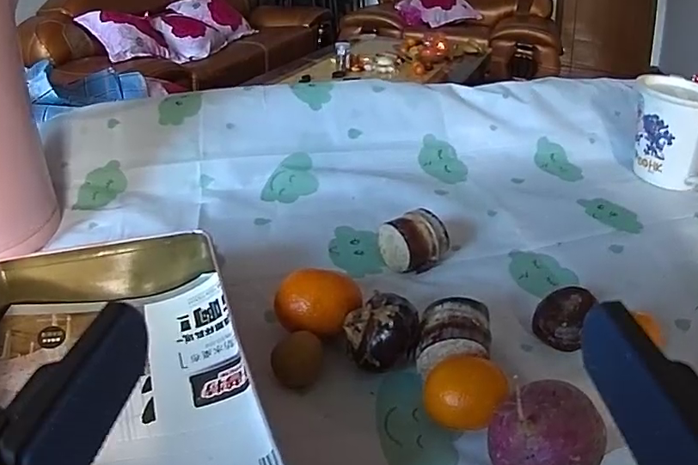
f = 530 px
If the dark mottled fruit near (379, 328) were picked up and set down at the open tin near (93, 272), which way would it have moved across the image: left or right?
Answer: left
To get to the open tin near (93, 272), which way along the depth axis does the white mug move, closer to the camera or farther from it?
Answer: closer
From this view, does the dark mottled fruit near (379, 328) appear narrower than 7cm?
Answer: yes
To reach the open tin near (93, 272), does the white mug need to go left or right, judging by the image?
Answer: left
Horizontally in the photo, is the path from the purple fruit near (544, 437) to the small brown kiwi-like fruit near (296, 358) to the right or to the left?
Answer: left
Does the purple fruit near (544, 437) have to move farther from or closer to the camera to get to the white mug?
Answer: farther
Reply with right or left: which side of the white mug is the orange near (463, 391) on in the image?
Answer: left
